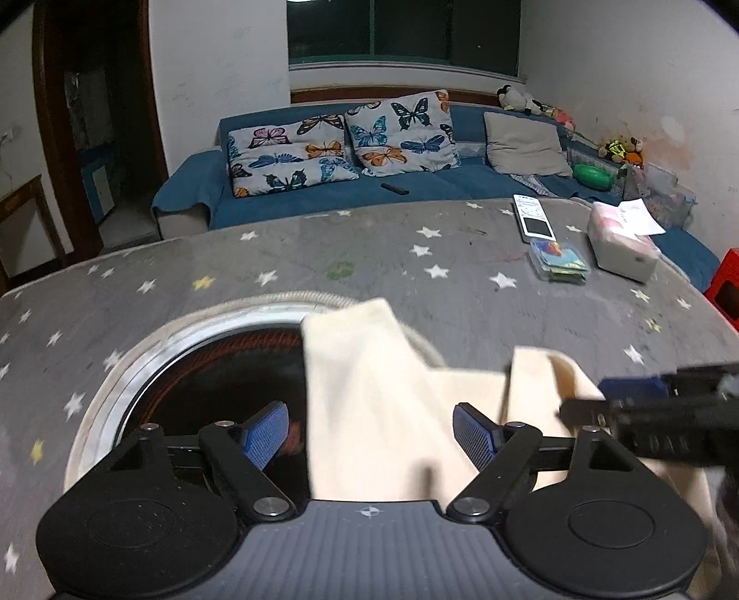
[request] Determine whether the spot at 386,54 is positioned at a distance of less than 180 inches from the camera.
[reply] yes
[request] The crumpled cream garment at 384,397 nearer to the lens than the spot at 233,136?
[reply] yes
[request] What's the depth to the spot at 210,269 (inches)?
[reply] 14.6 inches
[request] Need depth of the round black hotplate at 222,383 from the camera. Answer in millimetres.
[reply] 250 millimetres
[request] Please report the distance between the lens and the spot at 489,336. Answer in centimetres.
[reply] 28.5 centimetres
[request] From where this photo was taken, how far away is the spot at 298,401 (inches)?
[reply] 9.5 inches
